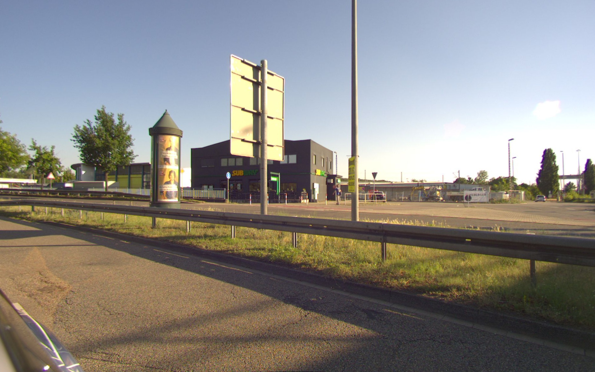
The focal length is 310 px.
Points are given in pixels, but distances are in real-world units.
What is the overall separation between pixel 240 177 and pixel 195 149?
8.51m

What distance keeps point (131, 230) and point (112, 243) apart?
1.57 m

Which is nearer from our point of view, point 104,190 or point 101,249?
point 101,249

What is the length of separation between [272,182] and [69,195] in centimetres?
2496

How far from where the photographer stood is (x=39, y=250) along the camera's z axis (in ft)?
25.1

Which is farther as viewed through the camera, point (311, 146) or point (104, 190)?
point (104, 190)

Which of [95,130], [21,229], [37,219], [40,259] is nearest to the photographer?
[40,259]

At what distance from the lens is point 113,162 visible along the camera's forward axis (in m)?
34.5

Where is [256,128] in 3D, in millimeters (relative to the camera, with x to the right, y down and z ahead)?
(-1211, -1834, 10292)

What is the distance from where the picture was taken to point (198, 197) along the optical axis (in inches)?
1260

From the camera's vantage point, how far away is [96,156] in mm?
34486

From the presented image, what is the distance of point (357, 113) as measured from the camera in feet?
26.9

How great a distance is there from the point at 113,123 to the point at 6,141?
33.7ft

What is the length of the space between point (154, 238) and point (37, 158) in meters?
42.8

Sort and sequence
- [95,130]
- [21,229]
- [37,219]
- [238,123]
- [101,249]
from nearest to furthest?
[101,249], [238,123], [21,229], [37,219], [95,130]

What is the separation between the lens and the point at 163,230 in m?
9.88

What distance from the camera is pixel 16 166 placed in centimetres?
2647

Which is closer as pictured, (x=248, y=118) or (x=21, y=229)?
(x=248, y=118)

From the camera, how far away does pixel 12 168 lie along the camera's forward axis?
2565 cm

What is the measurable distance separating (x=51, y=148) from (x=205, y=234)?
44.0 meters

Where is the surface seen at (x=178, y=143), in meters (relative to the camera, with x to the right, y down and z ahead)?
(-6.21, -2.19, 16.81)

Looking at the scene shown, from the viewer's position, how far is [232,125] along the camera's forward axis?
9486mm

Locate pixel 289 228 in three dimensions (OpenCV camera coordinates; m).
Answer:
(-0.06, 0.83, 6.04)
